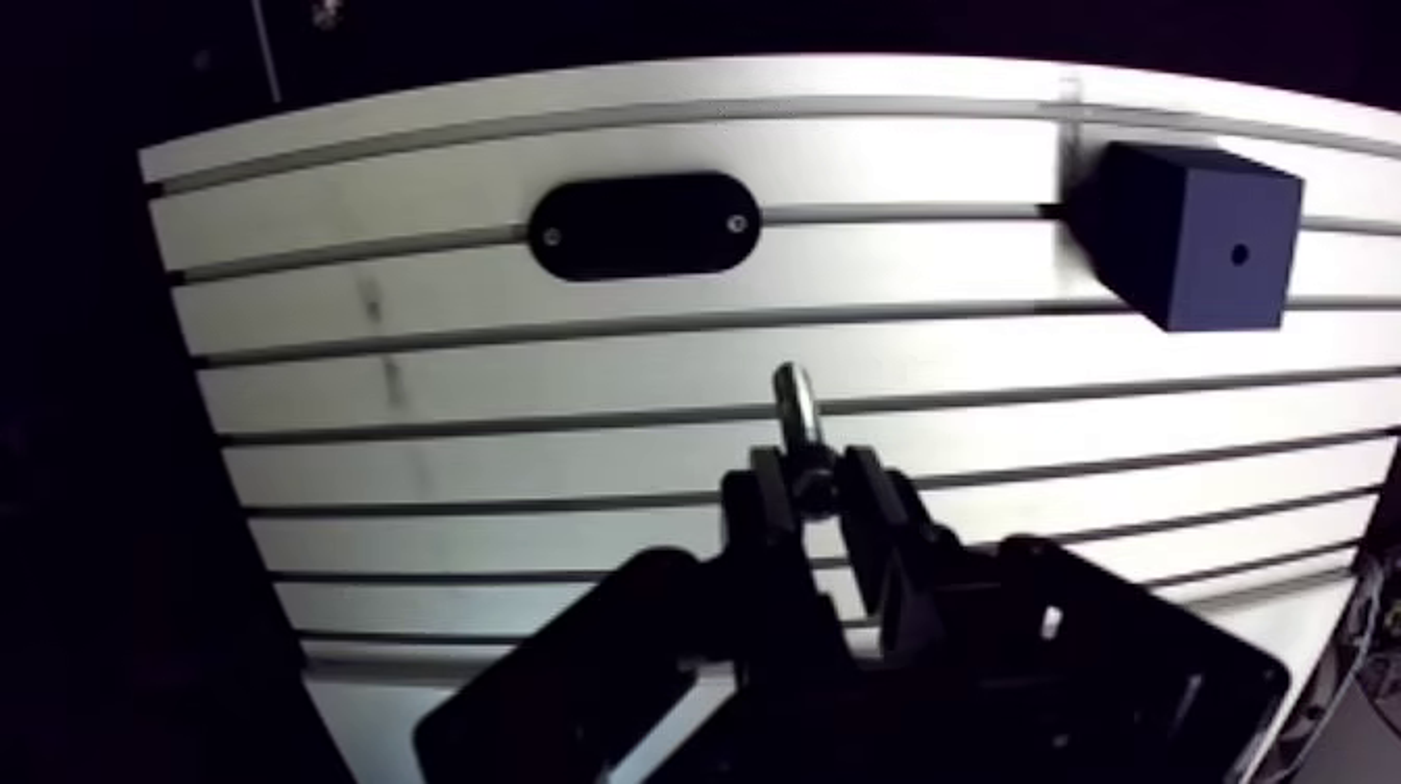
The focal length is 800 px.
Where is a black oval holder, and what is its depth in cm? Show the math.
Position in the image: (645, 226)
Endpoints: (526, 233), (761, 218)
Size in pixels = sqrt((761 - 526)^2 + (233 - 218)^2) = 235 px
Real size ≈ 10.5 cm
Depth = focal length * real size / size in pixels = 800 * 10.5 / 235 = 35.7 cm
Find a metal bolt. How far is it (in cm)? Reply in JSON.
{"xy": [797, 411], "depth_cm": 19.0}
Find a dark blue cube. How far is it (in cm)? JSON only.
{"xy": [1193, 236], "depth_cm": 28.3}
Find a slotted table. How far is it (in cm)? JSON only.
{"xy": [522, 418], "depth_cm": 41.1}
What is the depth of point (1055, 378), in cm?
39.2
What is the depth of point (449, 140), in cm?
34.7
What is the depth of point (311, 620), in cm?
47.5
